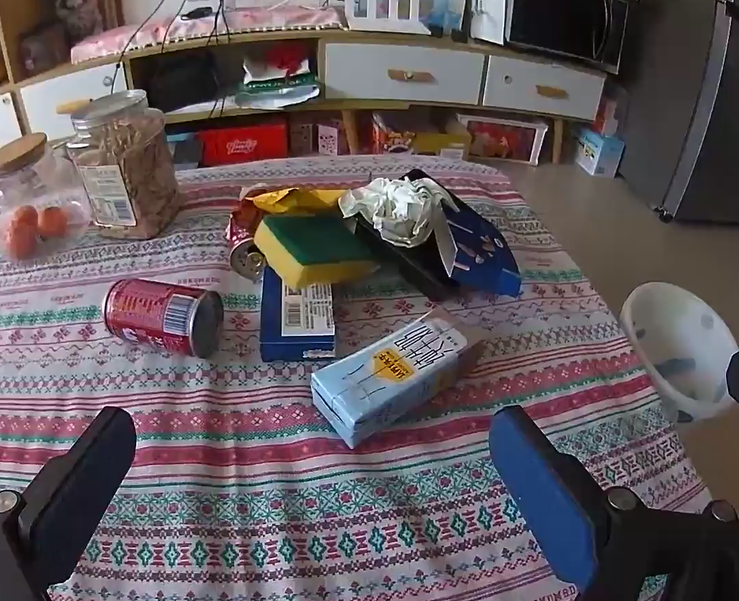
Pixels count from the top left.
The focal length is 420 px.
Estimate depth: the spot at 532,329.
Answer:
380 mm
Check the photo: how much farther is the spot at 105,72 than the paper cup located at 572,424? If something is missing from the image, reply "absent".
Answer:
absent
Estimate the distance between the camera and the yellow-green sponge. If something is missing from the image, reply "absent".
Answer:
345 mm
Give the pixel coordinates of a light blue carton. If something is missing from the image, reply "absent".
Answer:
387,382
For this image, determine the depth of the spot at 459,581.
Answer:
218 mm
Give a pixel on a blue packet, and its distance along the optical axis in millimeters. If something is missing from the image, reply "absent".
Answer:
480,252, 363 mm
